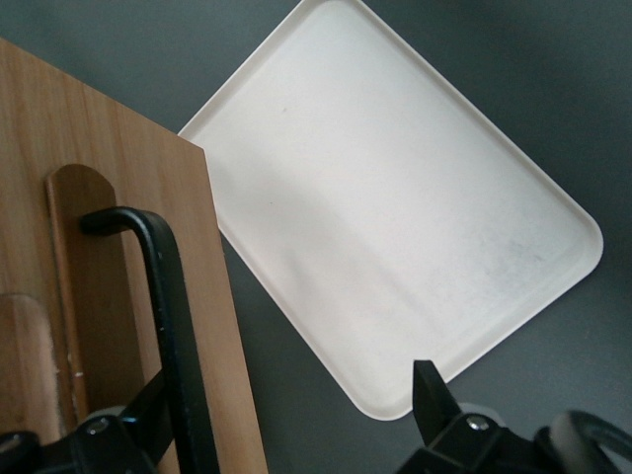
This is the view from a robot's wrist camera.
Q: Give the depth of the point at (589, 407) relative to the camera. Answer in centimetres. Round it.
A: 32 cm
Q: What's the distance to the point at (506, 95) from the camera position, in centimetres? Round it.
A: 35 cm
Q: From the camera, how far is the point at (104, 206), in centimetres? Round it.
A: 16 cm
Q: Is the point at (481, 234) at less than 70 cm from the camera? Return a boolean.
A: true
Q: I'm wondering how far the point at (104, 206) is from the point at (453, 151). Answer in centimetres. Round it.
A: 31 cm
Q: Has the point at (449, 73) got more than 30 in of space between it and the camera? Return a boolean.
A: false
